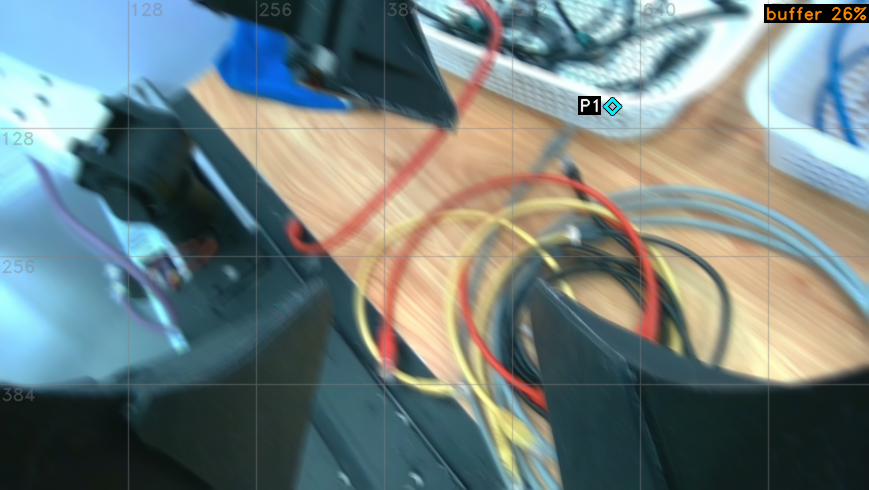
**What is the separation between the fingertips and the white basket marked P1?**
30.5 cm

